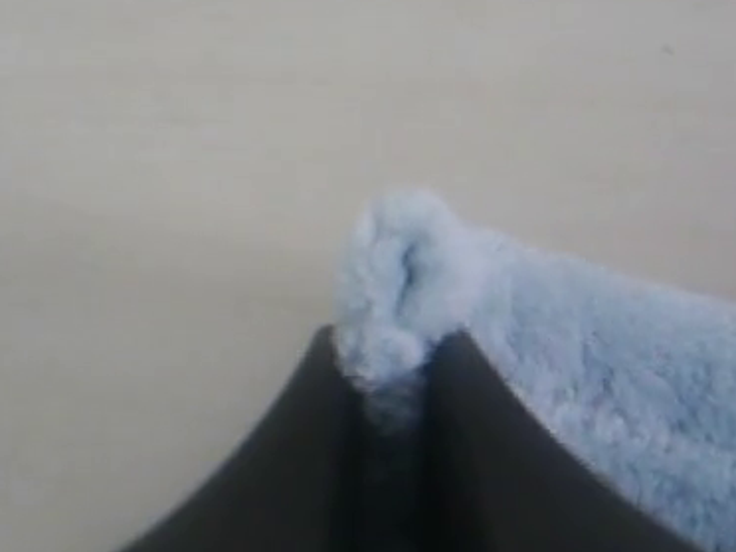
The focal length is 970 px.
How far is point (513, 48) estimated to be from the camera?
7.66 inches

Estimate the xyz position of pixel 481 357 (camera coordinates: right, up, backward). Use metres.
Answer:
(0.012, -0.009, -0.107)

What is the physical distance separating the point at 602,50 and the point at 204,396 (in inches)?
4.28

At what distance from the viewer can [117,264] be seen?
22.7 centimetres

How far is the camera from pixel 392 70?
0.205 m

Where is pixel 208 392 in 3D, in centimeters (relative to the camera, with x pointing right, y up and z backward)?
(-3.4, -2.4, -21.0)

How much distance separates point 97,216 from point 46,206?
16 mm

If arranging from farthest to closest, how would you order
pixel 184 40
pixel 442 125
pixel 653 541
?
pixel 184 40, pixel 442 125, pixel 653 541

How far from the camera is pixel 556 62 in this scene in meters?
0.190

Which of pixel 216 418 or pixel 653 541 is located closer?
pixel 653 541

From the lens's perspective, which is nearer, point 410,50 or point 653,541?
point 653,541

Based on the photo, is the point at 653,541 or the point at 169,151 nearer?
the point at 653,541

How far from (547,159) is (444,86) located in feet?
0.091

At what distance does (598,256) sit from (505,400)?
91 millimetres

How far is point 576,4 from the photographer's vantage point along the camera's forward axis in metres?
0.191

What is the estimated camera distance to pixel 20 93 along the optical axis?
0.817 feet

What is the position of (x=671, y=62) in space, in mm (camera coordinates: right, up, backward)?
(58, 40, -181)

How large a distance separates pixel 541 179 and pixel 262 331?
0.067 metres

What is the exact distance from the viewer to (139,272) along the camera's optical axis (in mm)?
223

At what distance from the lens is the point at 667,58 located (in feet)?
0.595

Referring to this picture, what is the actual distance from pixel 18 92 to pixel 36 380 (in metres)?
0.075

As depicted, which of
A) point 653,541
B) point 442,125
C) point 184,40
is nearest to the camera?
point 653,541

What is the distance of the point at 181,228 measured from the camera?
221 mm
